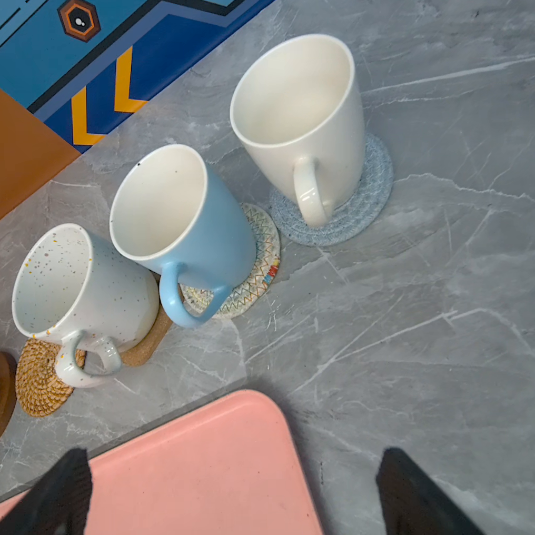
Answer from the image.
[INFO] the light-blue cup at (168,222) lateral side vs the fingertips: left
[INFO] the plain white cup at (295,103) offset from fingertips (m): right by 0.046, then up by 0.068, then forward by 0.230
[INFO] the pale-blue coaster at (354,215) lateral side vs the fingertips: right
[INFO] forward gap from fingertips along the approach axis to the light-blue cup at (168,222) (m): 0.218
[INFO] forward fingertip travel left to the pale-blue coaster (m): 0.207
